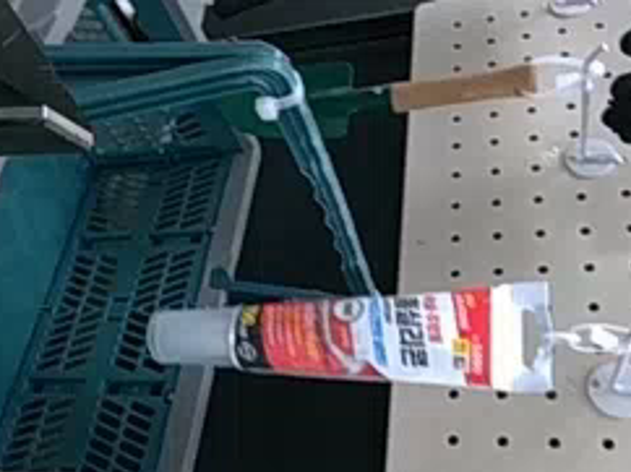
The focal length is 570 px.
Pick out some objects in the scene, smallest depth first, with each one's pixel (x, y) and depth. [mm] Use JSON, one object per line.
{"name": "white rounded object", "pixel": [267, 108], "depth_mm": 210}
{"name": "red and white tube", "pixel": [499, 335], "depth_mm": 267}
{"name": "wooden handled green tool", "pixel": [332, 97], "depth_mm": 373}
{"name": "white pegboard hook", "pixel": [590, 157], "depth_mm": 410}

